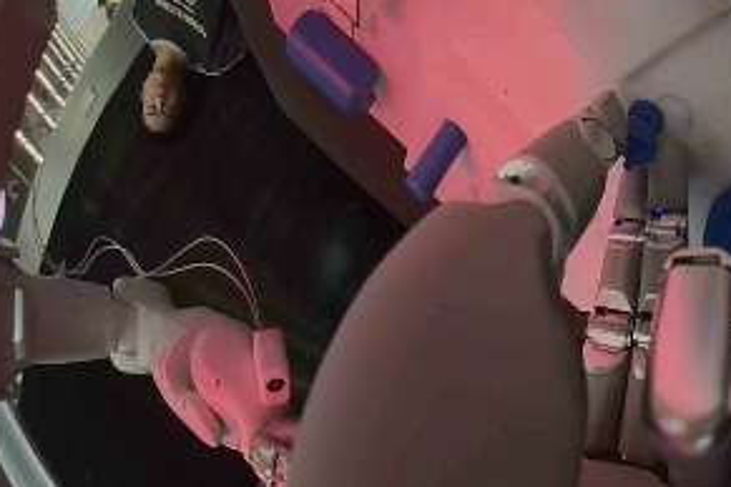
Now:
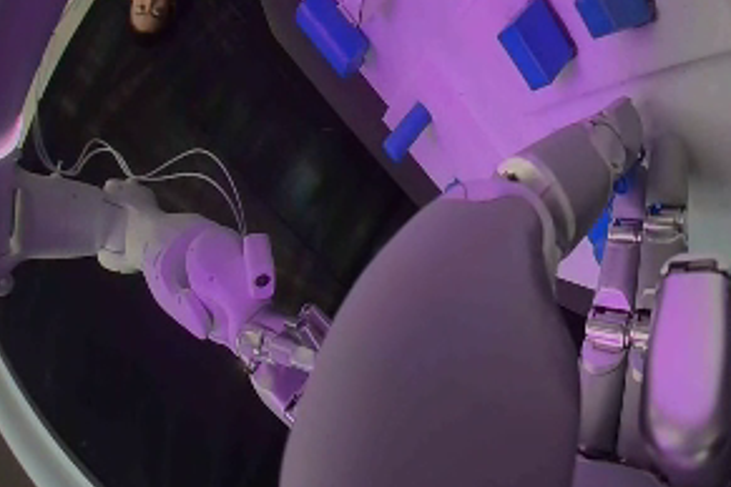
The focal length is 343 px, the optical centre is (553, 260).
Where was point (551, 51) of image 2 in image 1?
out of view
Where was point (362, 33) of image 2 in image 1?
[366, 54]
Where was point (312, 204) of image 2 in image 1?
[344, 285]
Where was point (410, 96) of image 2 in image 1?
[434, 115]
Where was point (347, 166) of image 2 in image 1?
[377, 242]
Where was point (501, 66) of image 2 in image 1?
[580, 1]
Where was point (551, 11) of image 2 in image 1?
out of view
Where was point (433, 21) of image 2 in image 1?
out of view
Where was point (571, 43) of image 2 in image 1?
out of view
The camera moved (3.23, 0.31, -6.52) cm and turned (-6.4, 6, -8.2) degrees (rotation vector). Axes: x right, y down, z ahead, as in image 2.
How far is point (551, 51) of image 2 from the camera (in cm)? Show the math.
Match in image 1: out of view, so can't triangulate
Depth ~ 10.8 cm
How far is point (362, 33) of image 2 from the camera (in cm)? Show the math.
Match in image 1: (366, 54)
Lens distortion: too large to triangulate
Depth ~ 22.5 cm
